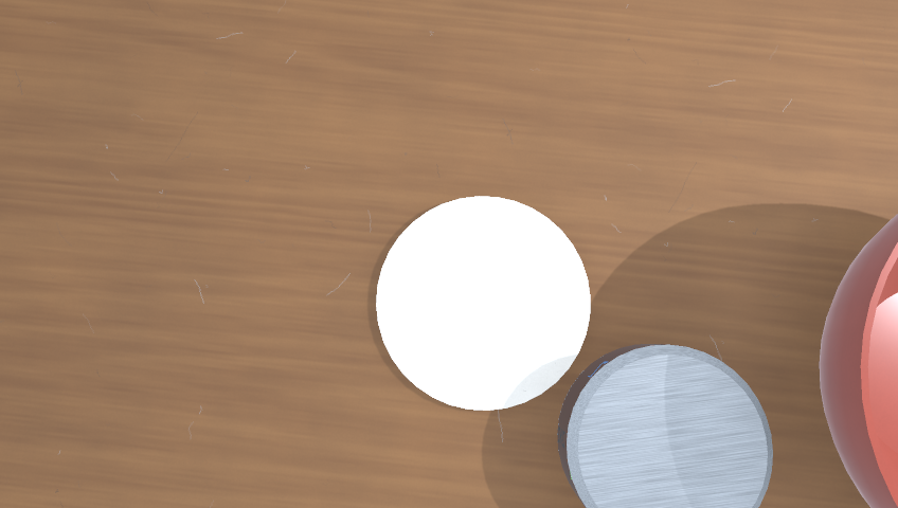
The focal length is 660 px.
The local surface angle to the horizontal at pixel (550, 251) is 0°.
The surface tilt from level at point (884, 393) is 0°.
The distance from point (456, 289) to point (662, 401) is 10.2 cm.
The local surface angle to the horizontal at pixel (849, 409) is 87°.
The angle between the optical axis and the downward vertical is 7°.
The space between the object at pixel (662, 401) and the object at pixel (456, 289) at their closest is 0.6 cm.
